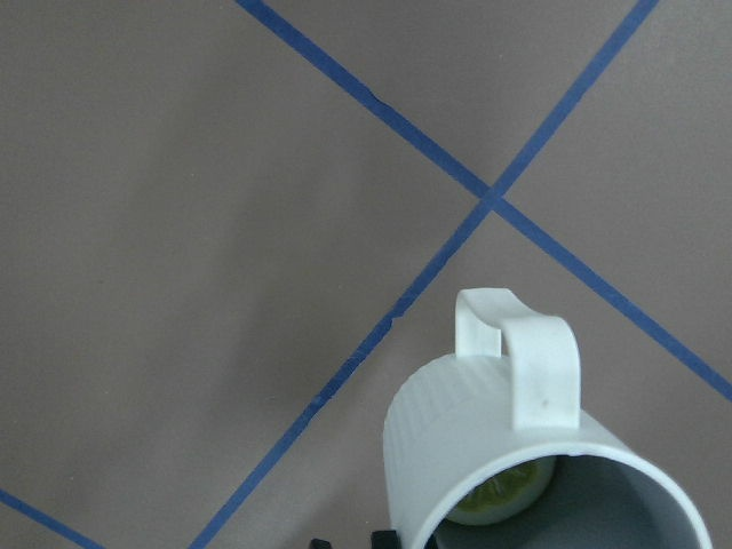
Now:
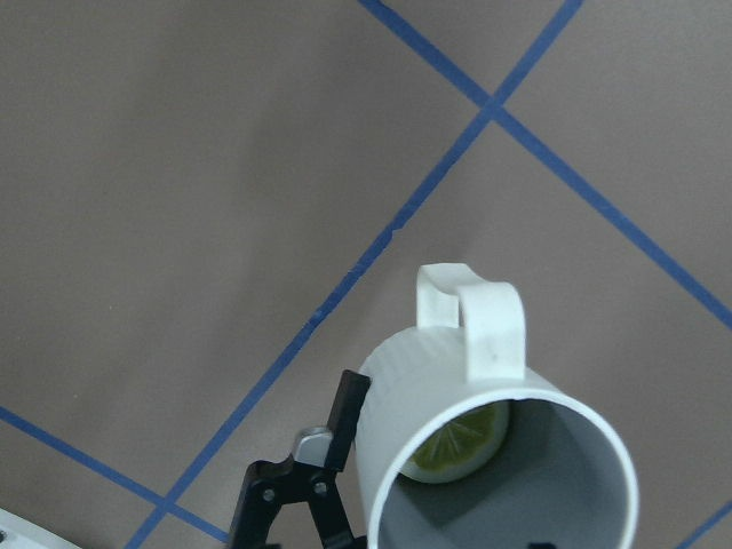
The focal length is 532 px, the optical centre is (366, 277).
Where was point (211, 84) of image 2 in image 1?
[210, 178]
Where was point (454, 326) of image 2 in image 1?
moved
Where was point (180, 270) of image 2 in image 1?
[179, 357]
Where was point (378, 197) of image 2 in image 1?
[377, 286]
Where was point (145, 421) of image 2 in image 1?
[145, 504]
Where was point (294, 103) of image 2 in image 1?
[293, 196]
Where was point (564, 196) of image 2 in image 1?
[568, 284]
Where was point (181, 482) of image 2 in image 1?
out of view
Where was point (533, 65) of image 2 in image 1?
[533, 157]
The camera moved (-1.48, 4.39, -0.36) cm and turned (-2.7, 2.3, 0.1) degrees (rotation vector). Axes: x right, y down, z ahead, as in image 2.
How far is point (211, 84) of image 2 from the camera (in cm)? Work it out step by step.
Match in image 1: (210, 178)
Lens distortion: small
Without the rotation = (210, 178) rotated by (2.7, -2.3, -0.1) degrees = (185, 151)
Disparity in y = 151 - 84 = 67 px
Pixels from centre = 151 - 277 = -126 px
Depth = (focal length * move down - pixels from centre * move ahead) / disparity = (532 * 4.39 - (-126) * (-0.36)) / 67 = (2335.48 - 45.36) / 67 = 2290.12 / 67 = 34.2 cm
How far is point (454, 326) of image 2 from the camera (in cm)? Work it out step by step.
Match in image 1: it moved, so can't triangulate
Estimated depth: about 22.5 cm
